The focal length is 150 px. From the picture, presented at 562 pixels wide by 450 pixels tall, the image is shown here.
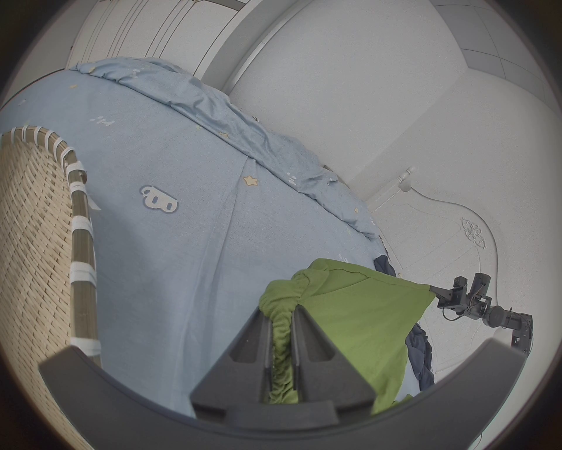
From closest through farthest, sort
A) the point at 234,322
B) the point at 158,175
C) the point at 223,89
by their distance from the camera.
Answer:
the point at 234,322
the point at 158,175
the point at 223,89

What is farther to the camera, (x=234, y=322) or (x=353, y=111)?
(x=353, y=111)

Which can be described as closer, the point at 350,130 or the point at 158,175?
the point at 158,175

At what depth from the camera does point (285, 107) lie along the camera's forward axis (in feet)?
3.644

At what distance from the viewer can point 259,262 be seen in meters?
0.196

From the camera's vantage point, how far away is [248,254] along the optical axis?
194 mm

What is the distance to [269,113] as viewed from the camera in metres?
1.141

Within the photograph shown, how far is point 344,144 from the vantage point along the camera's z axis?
4.440ft

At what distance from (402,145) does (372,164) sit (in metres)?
0.391

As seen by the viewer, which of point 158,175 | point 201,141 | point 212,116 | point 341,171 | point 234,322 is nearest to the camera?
point 234,322

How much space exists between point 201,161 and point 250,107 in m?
1.243

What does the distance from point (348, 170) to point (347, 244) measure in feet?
4.534

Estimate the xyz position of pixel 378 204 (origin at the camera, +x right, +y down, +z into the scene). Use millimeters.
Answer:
(829, -180, 1159)

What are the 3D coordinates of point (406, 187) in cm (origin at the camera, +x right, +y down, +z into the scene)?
(99.4, -30.1, 98.0)

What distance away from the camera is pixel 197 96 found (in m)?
0.316

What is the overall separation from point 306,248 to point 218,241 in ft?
0.565

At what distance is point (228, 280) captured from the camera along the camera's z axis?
15.3cm

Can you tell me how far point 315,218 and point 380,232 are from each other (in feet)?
3.078

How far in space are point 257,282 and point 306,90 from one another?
1490mm

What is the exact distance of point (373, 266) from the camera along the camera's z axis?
1.786 ft

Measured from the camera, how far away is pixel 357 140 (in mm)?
1322

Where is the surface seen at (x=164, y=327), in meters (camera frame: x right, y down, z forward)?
(-0.092, 0.080, 0.087)

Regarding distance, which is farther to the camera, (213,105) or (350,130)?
(350,130)
